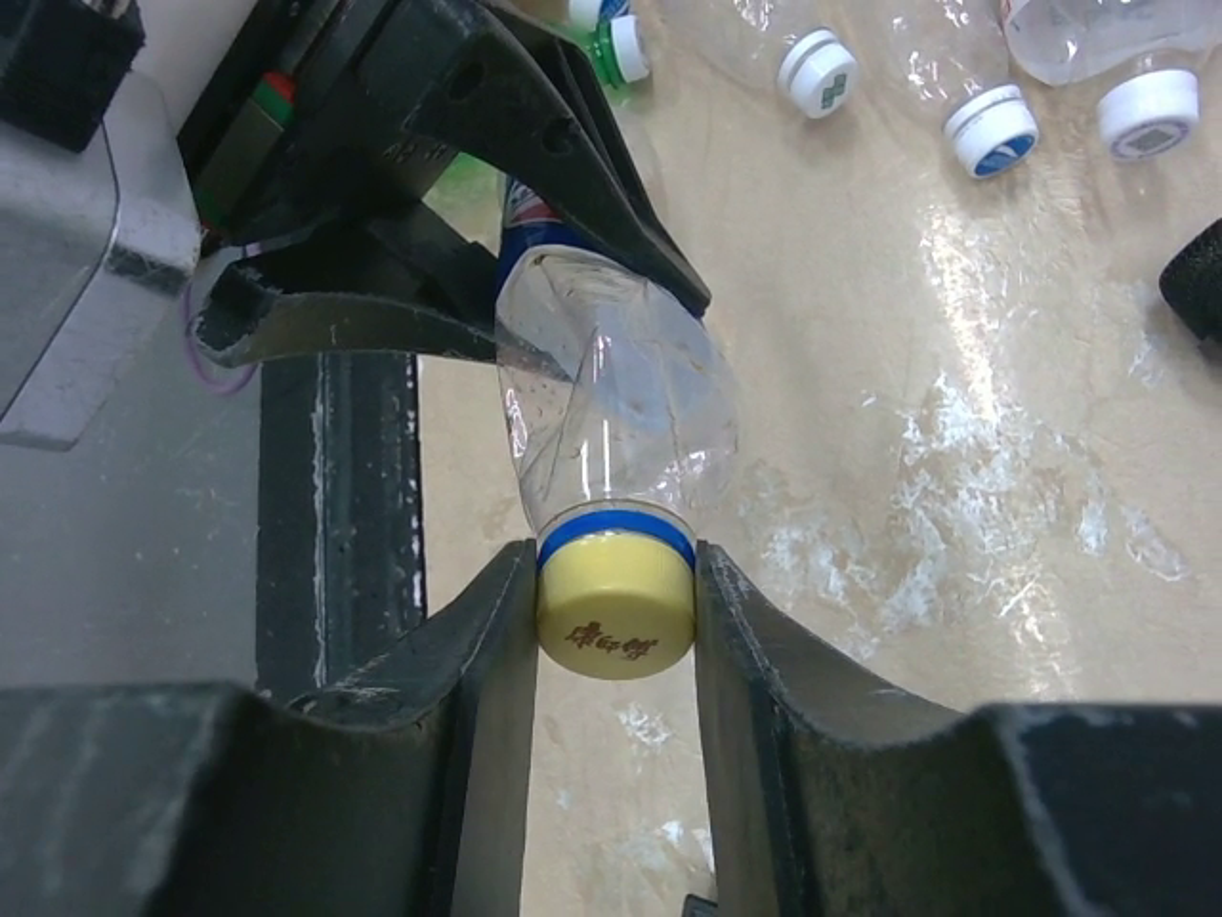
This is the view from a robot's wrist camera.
In the picture, is the yellow cap at 617,591 further left or further right than the white cap at 1152,113?
Answer:
left
Depth from the camera, the yellow cap at 617,591 as reference: is the white cap at 1152,113 closer or farther?
Answer:
farther
Would the robot find the bottle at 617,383 narrow enough for its fingers, which open to 2.7 cm?
Answer:
Nope
is the white cap at 1152,113 left or right of the bottle in this picture?
Answer:
right
